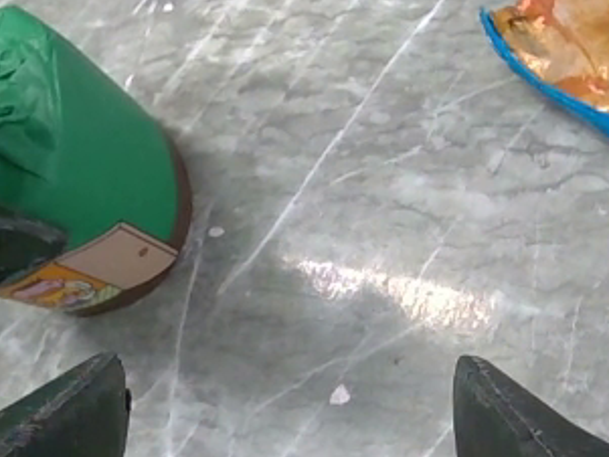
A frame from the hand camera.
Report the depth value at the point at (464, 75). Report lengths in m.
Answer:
0.378
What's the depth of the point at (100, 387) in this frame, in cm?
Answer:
13.0
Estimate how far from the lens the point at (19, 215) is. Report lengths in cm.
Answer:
29.7
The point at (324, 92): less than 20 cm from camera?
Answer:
No.
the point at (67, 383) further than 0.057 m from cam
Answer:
Yes.
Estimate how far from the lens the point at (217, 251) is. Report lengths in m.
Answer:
0.399
